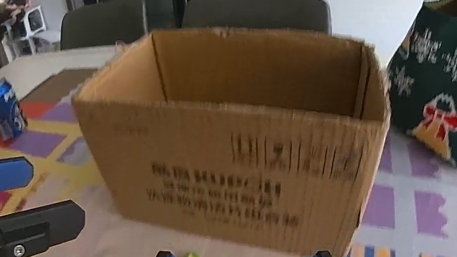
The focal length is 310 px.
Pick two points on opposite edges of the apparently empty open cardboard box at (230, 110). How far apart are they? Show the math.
Actual size: about 20.6 cm
Edge pixels: (205, 236), (247, 28)
Apparent size = sqrt((247 - 205)^2 + (236 - 28)^2) = 212 px
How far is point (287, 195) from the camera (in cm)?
21.8
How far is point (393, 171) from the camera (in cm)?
34.2
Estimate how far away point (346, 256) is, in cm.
26.1
